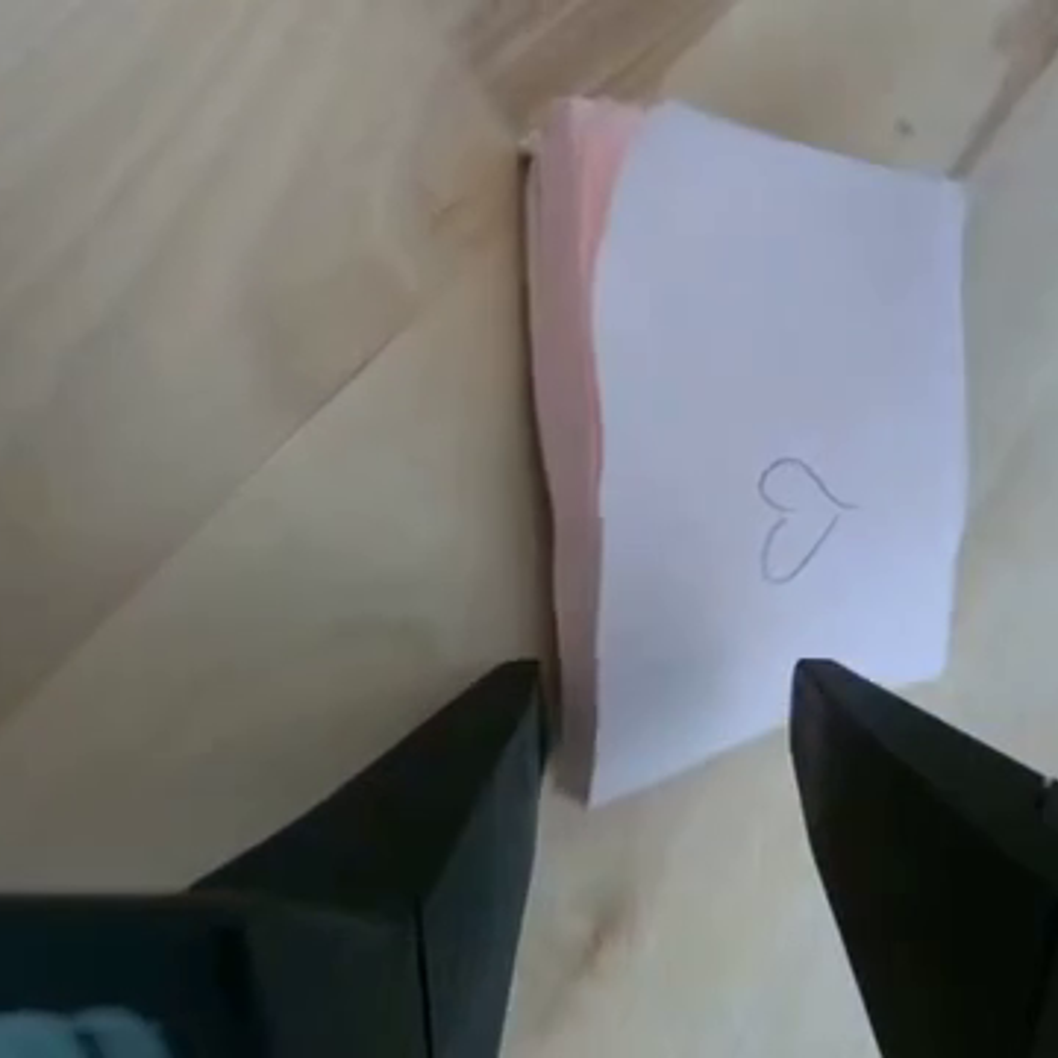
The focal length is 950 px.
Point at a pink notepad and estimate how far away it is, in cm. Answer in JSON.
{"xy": [745, 263], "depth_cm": 11.4}
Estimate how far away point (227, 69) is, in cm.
8.0
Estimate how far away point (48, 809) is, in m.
0.08
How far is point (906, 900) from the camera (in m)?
0.08
